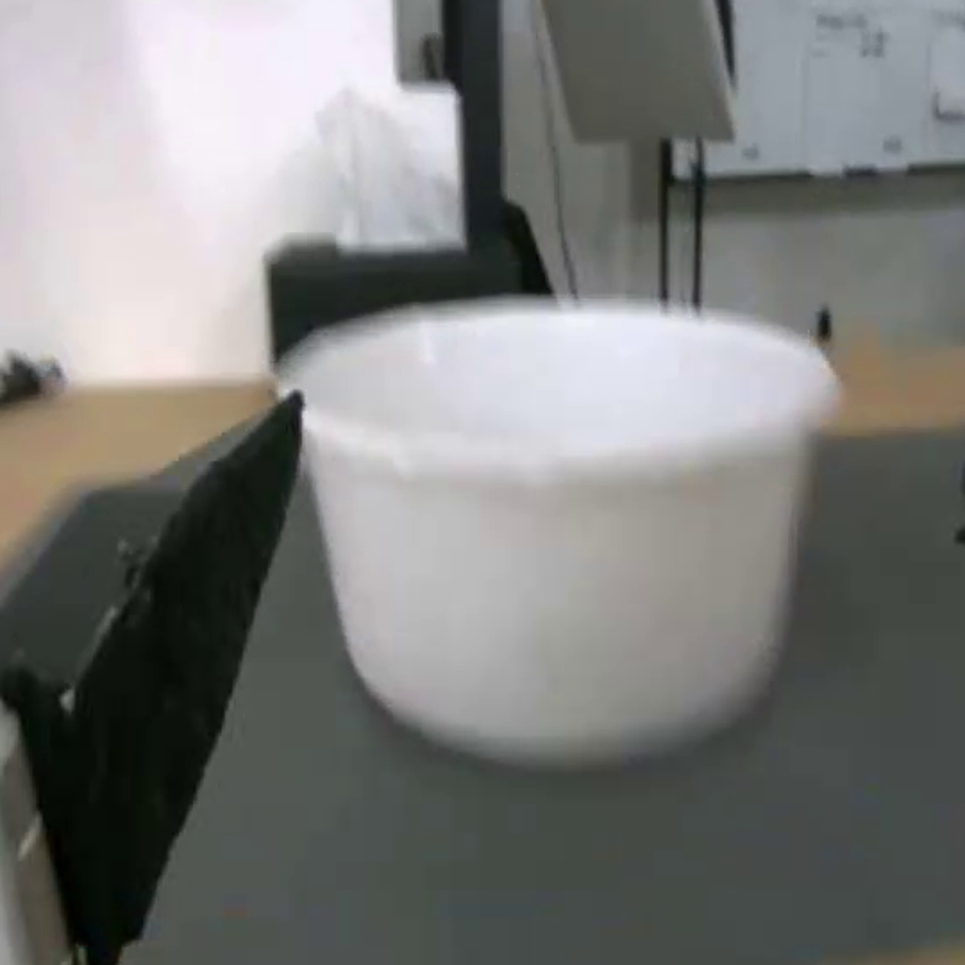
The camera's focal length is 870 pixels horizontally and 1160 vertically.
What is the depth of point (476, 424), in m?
0.465
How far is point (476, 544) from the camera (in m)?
0.294
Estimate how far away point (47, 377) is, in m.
0.769
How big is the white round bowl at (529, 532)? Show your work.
Physical span ≈ 18.2 cm
Edges: (324, 532), (796, 532)
Span in the image = 796 - 324 = 472 px
